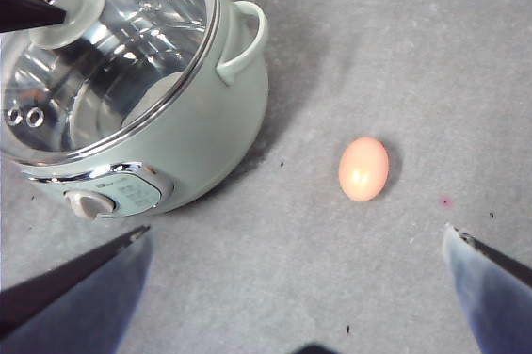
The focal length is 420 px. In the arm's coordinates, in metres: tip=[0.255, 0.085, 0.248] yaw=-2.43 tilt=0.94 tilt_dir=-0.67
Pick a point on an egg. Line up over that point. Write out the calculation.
Egg: at (364, 160)
Going straight down, the gripper lands at: (379, 341)
Error right in the picture ≈ 0.003 m
Error up in the picture ≈ 0.136 m
Picture right, in the arm's axes = (cos(yaw), sin(yaw)) = (cos(-2.43), sin(-2.43)) = (-0.757, -0.653)
Picture up, in the arm's axes = (-sin(yaw), cos(yaw)) = (0.653, -0.757)
Move = error right · picture right + error up · picture up = 0.003 · (-0.757, -0.653) + 0.136 · (0.653, -0.757) = (0.087, -0.105) m
New position = tip + move = (0.255, 0.085) + (0.087, -0.105) = (0.342, -0.020) m
Distance to move = √(0.087² + (-0.105)²) = 0.136 m
Lined up before the move (within 0.02 m)? 0.136 ≥ 0.02, so no
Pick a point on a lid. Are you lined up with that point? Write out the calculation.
Lid: at (87, 80)
Going straight down, the gripper lands at: (379, 341)
Error right in the picture ≈ -0.292 m
Error up in the picture ≈ 0.265 m
Picture right, in the arm's axes = (cos(yaw), sin(yaw)) = (cos(-2.43), sin(-2.43)) = (-0.757, -0.653)
Picture up, in the arm's axes = (-sin(yaw), cos(yaw)) = (0.653, -0.757)
Move = error right · picture right + error up · picture up = -0.292 · (-0.757, -0.653) + 0.265 · (0.653, -0.757) = (0.394, -0.010) m
New position = tip + move = (0.255, 0.085) + (0.394, -0.010) = (0.649, 0.075) m
Distance to move = √(0.394² + (-0.010)²) = 0.394 m
Lined up (within 0.02 m)? 0.394 ≥ 0.02, so no
